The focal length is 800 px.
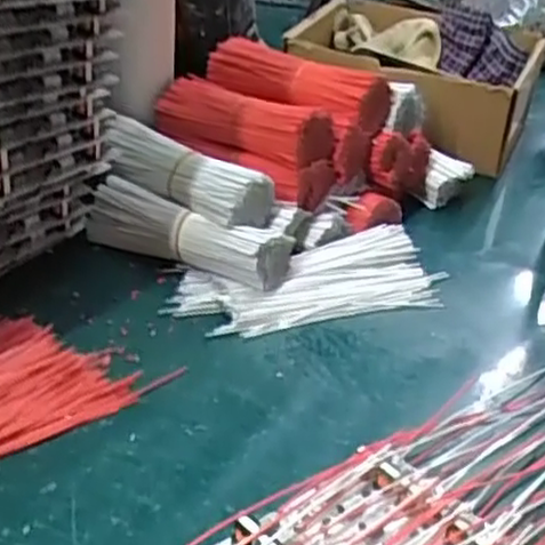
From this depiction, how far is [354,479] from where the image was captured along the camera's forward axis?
1.221 feet

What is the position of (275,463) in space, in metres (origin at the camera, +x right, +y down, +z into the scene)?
(0.002, 0.096, 0.396)

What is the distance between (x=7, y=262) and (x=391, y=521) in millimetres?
292

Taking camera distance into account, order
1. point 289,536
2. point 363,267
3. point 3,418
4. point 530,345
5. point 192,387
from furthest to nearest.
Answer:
point 363,267
point 530,345
point 192,387
point 3,418
point 289,536

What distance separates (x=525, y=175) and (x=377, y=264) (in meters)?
0.26

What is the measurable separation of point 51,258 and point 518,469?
33.0cm

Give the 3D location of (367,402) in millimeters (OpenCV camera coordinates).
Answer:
(53, 73, 442)

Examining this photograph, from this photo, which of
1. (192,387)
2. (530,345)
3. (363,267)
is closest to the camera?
(192,387)

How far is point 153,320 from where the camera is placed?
489 millimetres

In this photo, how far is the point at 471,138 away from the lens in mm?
717

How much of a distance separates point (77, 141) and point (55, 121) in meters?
0.03

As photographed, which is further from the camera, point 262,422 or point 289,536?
point 262,422

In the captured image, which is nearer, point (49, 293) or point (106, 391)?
point (106, 391)

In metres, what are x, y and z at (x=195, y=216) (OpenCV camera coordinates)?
(-0.049, -0.035, 0.522)

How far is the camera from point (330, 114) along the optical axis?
573 millimetres

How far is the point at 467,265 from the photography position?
581 mm

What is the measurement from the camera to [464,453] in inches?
15.39

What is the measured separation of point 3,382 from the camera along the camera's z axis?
1.357 ft

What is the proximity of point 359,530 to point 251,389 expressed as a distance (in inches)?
4.75

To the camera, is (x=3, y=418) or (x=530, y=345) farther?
(x=530, y=345)

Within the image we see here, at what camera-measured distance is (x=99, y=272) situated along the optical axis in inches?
21.19

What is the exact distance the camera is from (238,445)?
1.340 ft

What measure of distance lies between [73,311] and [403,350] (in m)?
0.20
